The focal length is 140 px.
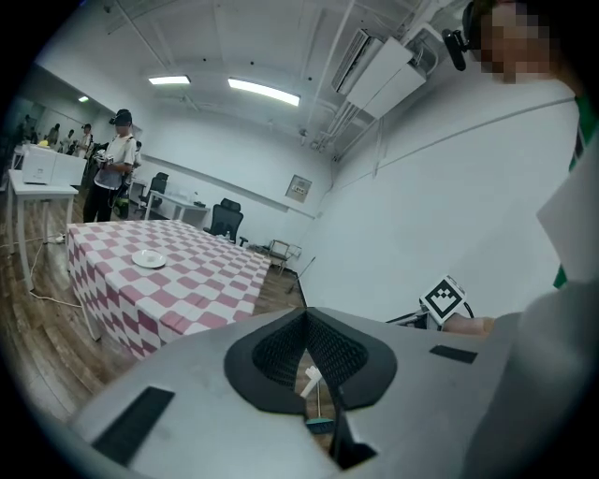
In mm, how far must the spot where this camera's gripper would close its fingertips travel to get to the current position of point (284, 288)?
2496

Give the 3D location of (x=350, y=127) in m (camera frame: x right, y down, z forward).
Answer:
(0.862, -2.026, 2.129)

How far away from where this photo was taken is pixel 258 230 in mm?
3109

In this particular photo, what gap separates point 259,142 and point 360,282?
11.206ft

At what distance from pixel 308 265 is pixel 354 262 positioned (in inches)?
54.66

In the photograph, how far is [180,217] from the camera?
2.08 m

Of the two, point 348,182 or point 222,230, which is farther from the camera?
point 348,182

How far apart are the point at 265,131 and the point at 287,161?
3.070 ft

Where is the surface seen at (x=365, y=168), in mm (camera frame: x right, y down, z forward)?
(892, -1003, 1822)

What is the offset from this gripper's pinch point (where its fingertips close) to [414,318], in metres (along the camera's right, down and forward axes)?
(0.213, 0.106, 0.108)

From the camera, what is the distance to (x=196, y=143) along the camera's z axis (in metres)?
2.52

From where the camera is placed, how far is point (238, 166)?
2810 millimetres

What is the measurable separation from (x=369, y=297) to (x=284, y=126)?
3543mm

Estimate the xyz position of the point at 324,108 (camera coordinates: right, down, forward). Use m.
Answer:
(0.356, -2.203, 1.875)

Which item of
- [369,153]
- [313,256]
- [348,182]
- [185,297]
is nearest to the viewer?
[185,297]

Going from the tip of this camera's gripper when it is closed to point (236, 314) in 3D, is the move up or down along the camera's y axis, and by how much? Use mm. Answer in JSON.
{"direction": "down", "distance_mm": 212}

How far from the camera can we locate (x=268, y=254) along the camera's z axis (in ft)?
9.55

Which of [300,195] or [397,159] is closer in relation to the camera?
[397,159]

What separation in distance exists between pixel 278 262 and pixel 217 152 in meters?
2.93

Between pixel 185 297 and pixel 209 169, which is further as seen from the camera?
pixel 209 169

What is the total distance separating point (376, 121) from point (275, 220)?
8.788 feet

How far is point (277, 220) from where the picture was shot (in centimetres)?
315.7

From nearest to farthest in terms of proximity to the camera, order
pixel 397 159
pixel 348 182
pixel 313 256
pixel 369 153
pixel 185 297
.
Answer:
pixel 185 297, pixel 397 159, pixel 369 153, pixel 348 182, pixel 313 256

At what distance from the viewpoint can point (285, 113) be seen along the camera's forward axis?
232.0cm

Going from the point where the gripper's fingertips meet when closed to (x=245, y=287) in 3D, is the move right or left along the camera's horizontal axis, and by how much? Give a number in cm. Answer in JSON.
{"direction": "left", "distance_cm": 28.1}

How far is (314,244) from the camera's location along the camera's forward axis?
2.83m

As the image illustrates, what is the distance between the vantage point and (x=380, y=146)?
1.59 m
